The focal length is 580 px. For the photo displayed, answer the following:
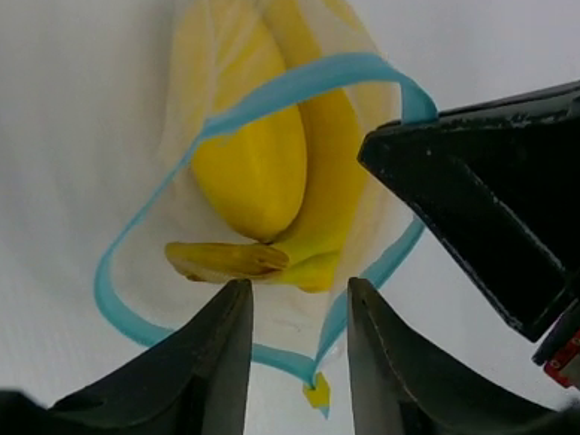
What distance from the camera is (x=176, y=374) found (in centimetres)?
8.7

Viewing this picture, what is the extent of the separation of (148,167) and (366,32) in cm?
16.8

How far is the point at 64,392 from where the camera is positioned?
272 mm

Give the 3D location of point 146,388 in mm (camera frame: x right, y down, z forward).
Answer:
(-20, 24, 81)

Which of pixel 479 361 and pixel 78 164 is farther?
pixel 479 361

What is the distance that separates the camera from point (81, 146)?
27.9 centimetres

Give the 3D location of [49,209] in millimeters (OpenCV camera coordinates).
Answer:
(-112, -4, 271)

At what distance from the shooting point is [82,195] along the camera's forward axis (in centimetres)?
27.9

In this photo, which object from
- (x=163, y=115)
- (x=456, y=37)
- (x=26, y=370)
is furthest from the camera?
(x=456, y=37)

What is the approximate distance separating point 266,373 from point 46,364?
0.118 meters

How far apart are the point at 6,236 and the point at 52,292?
0.033m

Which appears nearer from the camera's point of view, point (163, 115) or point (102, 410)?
point (102, 410)

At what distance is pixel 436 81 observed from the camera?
0.404m

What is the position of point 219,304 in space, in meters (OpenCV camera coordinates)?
(-0.015, 0.019, 0.125)

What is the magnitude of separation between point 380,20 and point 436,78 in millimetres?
59

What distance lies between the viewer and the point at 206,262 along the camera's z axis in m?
0.278

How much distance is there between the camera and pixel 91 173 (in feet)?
0.922

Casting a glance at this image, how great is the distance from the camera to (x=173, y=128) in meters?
0.303

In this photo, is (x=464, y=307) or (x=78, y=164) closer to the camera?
(x=78, y=164)

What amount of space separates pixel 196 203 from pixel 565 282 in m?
0.198

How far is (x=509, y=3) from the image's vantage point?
1.469 ft

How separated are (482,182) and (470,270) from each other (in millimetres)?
27

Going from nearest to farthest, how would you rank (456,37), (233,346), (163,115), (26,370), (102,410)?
(102,410)
(233,346)
(26,370)
(163,115)
(456,37)
